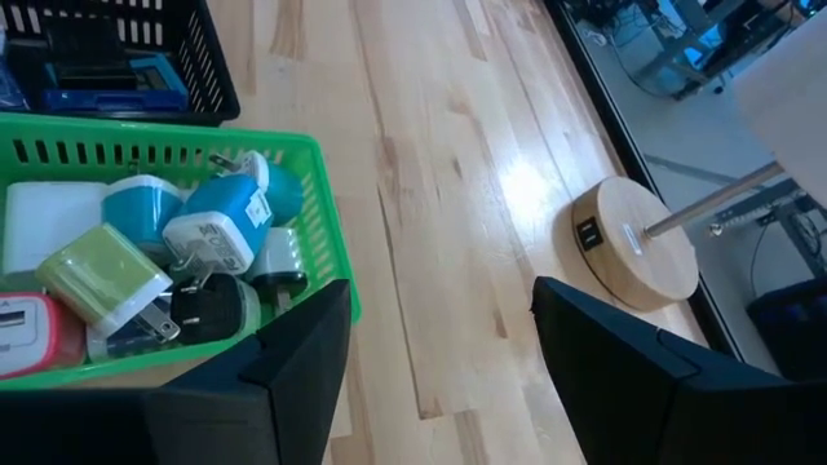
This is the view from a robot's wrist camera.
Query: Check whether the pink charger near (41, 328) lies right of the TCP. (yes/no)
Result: No.
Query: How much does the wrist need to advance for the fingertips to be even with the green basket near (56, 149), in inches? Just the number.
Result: 4
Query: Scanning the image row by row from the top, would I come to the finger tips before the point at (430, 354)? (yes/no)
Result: Yes.
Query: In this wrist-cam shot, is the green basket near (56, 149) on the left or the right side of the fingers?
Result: left
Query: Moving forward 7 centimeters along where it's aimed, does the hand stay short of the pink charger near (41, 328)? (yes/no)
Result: No.
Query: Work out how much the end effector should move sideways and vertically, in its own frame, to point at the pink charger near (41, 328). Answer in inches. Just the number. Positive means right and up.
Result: -6, -1
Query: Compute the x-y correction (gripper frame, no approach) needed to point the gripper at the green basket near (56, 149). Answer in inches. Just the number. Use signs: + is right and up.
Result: -7, 1
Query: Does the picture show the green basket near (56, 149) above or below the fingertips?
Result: Above.
